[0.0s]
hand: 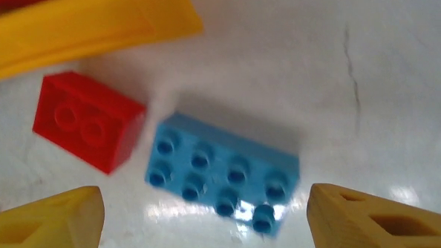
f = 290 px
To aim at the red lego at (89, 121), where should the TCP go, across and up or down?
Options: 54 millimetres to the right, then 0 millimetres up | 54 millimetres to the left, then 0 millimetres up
54 millimetres to the left, then 0 millimetres up

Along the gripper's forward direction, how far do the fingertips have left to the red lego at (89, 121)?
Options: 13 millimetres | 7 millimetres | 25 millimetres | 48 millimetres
48 millimetres

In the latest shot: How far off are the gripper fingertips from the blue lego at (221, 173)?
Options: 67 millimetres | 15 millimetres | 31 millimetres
31 millimetres

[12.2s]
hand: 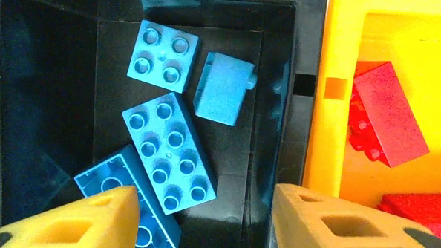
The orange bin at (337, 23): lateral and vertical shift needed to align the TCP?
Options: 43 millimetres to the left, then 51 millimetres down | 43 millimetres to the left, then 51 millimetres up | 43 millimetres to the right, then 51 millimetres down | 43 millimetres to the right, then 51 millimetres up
43 millimetres to the right, then 51 millimetres up

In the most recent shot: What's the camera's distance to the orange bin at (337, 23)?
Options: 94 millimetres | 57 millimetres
94 millimetres

